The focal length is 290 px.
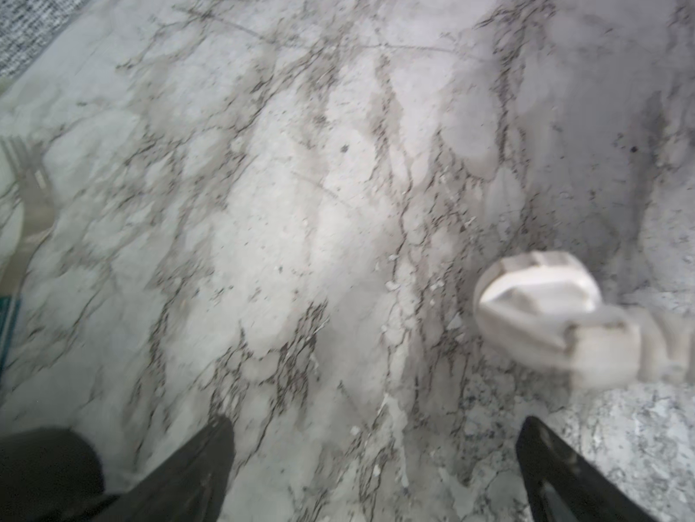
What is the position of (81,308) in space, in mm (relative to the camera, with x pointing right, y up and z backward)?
(-174, -29, -205)

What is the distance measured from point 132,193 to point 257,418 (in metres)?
0.176

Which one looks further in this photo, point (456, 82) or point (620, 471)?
point (456, 82)

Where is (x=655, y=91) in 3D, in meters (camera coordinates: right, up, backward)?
(0.248, 0.128, -0.218)

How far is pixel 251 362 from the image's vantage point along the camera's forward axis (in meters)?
0.186

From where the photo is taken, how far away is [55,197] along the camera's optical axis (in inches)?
9.09

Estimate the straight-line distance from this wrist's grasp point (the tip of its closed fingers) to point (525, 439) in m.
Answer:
0.046

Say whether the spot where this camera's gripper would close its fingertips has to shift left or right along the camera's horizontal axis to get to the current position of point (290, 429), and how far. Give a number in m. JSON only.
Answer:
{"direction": "left", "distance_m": 0.040}

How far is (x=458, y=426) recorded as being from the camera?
0.545 feet

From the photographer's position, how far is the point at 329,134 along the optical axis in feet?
0.750

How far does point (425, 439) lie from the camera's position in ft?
0.545

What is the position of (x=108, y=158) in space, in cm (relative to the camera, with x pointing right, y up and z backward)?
(-18.0, 7.2, -23.7)

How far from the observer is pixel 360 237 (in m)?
0.203

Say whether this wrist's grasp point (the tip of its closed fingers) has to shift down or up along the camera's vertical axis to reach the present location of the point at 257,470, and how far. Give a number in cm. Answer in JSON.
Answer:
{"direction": "down", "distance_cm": 6.0}

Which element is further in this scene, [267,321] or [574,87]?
[574,87]

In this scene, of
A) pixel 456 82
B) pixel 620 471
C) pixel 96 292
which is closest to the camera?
pixel 620 471

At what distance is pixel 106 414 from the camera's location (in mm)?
185

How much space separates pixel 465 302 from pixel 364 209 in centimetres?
9.1

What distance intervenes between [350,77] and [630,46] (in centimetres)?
23.8

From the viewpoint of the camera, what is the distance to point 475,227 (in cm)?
19.9

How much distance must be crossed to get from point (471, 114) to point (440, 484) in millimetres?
239

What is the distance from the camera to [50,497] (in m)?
0.149

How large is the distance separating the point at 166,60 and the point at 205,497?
0.992 feet

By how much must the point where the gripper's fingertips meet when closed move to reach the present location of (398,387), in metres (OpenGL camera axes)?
(0.024, -0.020, -0.081)

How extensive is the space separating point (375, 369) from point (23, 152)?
12.05 inches

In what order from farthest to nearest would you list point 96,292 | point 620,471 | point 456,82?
point 456,82 → point 96,292 → point 620,471

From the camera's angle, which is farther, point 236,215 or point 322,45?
point 322,45
